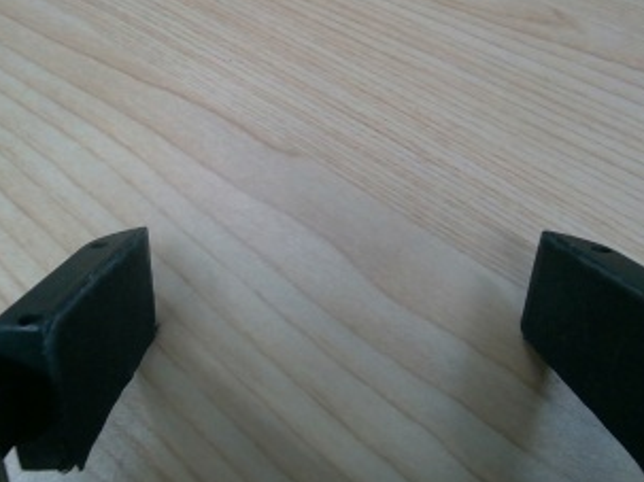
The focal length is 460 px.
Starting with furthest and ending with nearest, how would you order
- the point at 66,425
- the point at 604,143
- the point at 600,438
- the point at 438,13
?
the point at 438,13, the point at 604,143, the point at 600,438, the point at 66,425

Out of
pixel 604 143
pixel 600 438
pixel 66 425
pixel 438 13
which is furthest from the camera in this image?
pixel 438 13

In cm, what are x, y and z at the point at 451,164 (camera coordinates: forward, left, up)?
(12.4, -3.4, 2.0)

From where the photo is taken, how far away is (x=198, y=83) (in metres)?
0.132

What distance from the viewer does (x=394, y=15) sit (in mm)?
150

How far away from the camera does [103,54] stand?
136 millimetres

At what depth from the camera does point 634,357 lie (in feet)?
0.223

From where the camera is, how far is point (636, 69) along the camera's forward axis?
0.469ft

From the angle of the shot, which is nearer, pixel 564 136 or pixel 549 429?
pixel 549 429

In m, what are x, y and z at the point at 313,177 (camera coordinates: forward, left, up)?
(0.119, 0.002, 0.016)

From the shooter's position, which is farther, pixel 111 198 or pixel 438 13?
pixel 438 13

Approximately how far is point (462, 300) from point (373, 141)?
4.8 cm

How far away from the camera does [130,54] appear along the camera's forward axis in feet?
0.448

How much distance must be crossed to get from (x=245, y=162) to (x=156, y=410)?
0.064m

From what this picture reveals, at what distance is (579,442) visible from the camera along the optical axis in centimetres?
9.4

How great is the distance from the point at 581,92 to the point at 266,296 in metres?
0.109

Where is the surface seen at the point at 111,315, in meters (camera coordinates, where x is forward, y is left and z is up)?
(0.073, 0.034, -0.012)

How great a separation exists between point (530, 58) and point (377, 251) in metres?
0.083

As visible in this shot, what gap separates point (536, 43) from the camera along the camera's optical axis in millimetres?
146

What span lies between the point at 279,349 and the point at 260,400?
11 millimetres

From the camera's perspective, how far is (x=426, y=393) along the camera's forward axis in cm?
9.7

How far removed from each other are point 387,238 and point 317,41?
7.1 cm
